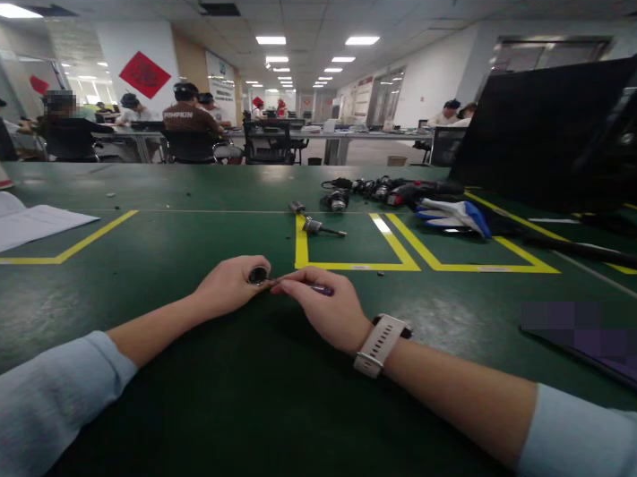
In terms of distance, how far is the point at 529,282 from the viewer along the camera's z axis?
1.518 ft

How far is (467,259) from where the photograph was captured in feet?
1.662

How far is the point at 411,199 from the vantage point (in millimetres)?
765

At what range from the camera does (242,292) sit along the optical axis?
0.327m

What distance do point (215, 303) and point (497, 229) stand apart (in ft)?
1.983

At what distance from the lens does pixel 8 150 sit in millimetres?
1788

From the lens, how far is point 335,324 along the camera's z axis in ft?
0.864

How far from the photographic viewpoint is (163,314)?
0.878ft

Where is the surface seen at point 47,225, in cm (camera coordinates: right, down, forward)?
(-57.1, -3.5, 51.5)

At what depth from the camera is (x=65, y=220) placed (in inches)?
21.21

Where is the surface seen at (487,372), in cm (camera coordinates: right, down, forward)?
(12.2, 13.0, 23.6)

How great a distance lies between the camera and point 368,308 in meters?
0.373

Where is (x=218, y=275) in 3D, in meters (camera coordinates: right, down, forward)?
(-0.119, 0.057, 0.320)
